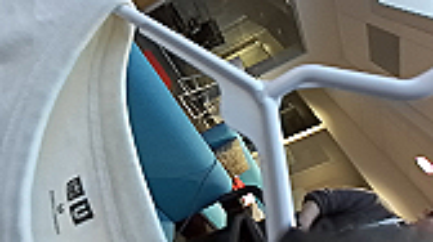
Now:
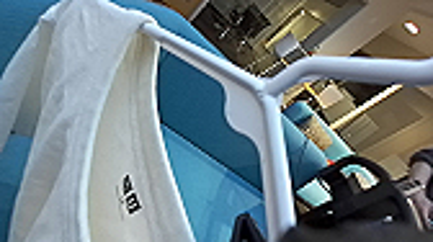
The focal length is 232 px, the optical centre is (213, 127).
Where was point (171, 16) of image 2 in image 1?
out of view
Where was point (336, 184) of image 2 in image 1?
[232, 211]
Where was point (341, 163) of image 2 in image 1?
[241, 191]
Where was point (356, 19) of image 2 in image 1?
[297, 62]
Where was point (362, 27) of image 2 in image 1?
hidden
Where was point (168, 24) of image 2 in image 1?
out of view
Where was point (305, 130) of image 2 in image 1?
[227, 150]
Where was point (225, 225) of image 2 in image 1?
out of view
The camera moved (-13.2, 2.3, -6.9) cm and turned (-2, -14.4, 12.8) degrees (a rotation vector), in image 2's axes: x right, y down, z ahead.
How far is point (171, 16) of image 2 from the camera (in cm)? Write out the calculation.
Same point in image 1: out of view, so can't triangulate
Depth by eye ≈ 70.4 cm
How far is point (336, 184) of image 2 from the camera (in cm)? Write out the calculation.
Same point in image 1: (232, 211)
Lens distortion: small
With the camera's turn undone = (232, 211) rotated by (2, 14.4, -12.8) degrees = (311, 194)
Parallax in x = 311 - 336 = -25 px
Pixels from centre = 311 - 213 = 98 px
Depth = (focal length × move right - pixels from centre × move ahead) / parallax = (232 × (-13.2) - 98 × (-6.9)) / (-25) = (-3062.4 - (-676.2)) / (-25) = -2386.2 / (-25) = 95.4 cm
